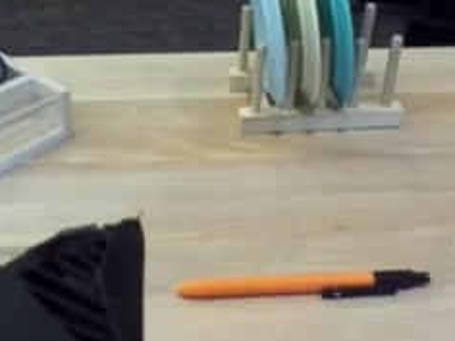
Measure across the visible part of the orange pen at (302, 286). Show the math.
Real size ≈ 14.6 cm
Edge pixels: (178, 291), (428, 281)
Size in the image = √((428 − 178)² + (291 − 281)²) = 250 px
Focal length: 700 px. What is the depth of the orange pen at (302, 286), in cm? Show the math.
Distance from the camera = focal length × real size / size in the image = 700 × 14.6 / 250 = 40.9 cm
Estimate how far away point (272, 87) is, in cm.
52.4
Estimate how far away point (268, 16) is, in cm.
49.5
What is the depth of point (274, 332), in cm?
38.5
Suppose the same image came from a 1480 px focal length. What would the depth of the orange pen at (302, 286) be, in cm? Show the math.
Distance from the camera = focal length × real size / size in the image = 1480 × 14.6 / 250 = 86.4 cm
